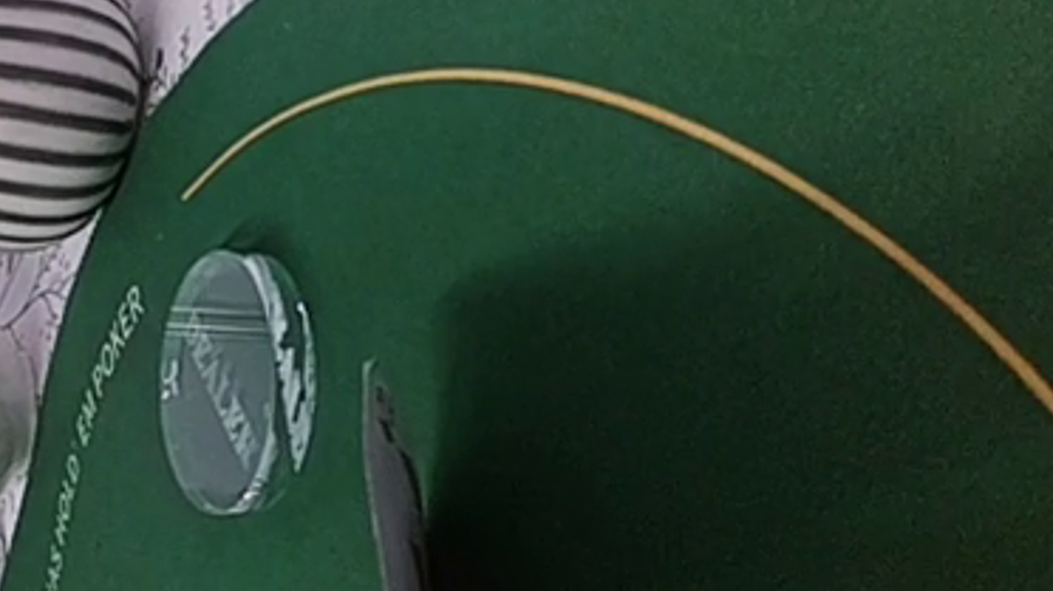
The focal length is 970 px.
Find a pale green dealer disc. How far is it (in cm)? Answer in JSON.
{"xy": [233, 377], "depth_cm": 20.9}
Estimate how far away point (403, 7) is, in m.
0.180
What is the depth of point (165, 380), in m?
0.238
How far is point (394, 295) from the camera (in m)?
0.177
